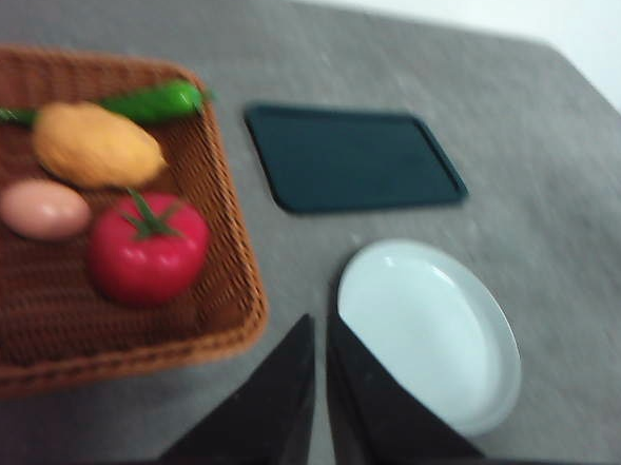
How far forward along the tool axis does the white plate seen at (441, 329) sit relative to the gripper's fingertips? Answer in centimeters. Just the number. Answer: 29.0
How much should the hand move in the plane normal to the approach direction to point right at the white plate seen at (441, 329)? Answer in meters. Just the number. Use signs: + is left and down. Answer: [-0.115, 0.198]
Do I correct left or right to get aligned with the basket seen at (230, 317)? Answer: left
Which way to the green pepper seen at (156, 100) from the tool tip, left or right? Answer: left
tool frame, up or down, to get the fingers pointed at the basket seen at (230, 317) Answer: down
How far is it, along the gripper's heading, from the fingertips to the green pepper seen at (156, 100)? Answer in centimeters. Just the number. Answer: 32.0
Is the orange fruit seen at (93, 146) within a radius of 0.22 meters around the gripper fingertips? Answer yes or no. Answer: No
